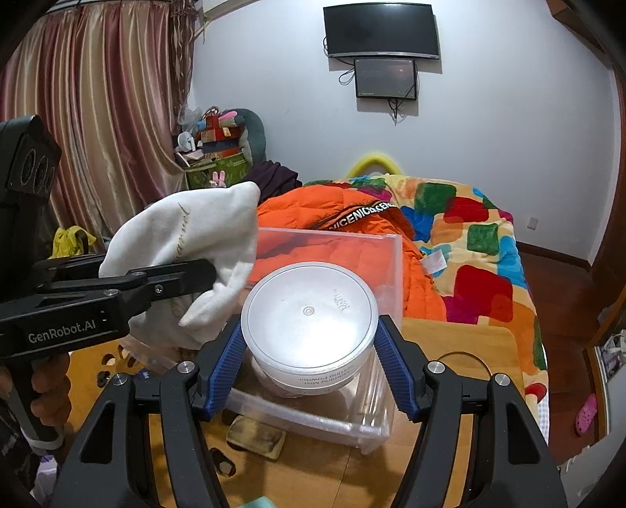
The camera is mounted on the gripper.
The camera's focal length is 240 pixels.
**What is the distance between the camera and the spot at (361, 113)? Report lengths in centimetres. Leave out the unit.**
139.7

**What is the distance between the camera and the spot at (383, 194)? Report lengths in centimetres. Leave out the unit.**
87.9

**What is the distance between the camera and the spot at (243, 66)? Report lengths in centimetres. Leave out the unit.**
143.1

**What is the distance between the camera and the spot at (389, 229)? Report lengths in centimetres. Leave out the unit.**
38.7

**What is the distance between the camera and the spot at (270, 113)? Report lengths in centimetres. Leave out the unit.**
161.7

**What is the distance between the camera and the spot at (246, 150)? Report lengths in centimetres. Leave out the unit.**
168.4

